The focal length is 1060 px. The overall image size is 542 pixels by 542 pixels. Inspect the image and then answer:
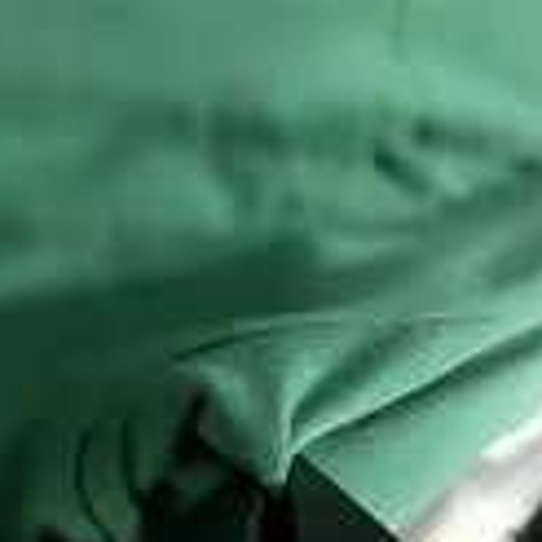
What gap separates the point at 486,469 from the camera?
760 millimetres

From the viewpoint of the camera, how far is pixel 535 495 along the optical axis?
0.787 metres

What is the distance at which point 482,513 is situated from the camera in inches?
28.78

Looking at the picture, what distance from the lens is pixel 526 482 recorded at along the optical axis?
0.785 m

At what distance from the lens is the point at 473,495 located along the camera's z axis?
732mm
